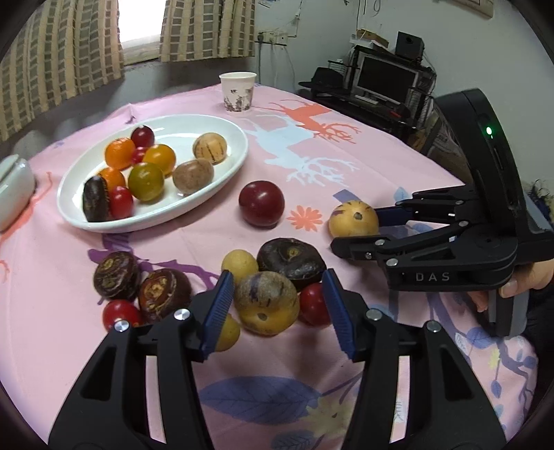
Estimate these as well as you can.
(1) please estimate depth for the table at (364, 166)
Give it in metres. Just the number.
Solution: 0.280
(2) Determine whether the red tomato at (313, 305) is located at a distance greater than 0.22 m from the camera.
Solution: No.
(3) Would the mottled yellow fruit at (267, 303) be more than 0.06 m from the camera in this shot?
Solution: Yes.
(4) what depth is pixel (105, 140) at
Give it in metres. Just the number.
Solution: 0.236
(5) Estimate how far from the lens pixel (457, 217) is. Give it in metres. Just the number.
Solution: 0.118
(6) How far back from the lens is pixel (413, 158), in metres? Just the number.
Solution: 0.324
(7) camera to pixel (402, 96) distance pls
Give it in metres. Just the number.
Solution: 1.066
